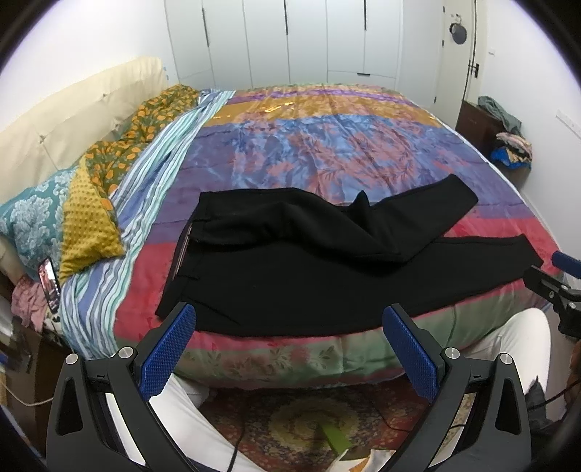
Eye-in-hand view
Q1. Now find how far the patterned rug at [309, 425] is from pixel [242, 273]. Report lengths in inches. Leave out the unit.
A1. 22.9

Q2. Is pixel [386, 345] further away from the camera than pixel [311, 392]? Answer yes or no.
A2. no

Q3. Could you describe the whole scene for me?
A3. A bedroom is seen from above the side of a bed, with a black piece of clothing spread over a blue, red and green cover. Patterned pillows sit at the left end, and pale cupboard doors stand behind the bed. Gripper fingers with dark blue pads reach in from both lower sides.

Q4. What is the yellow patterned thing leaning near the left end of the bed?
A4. A pillow.

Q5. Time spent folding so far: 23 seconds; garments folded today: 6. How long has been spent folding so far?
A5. So far, 23 seconds have been spent folding.

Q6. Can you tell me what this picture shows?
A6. It shows a black garment laid out on a bed with a colourful cover, seen from between the jaws of a gripper.

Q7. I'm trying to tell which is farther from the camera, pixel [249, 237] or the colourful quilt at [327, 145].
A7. colourful quilt at [327, 145]

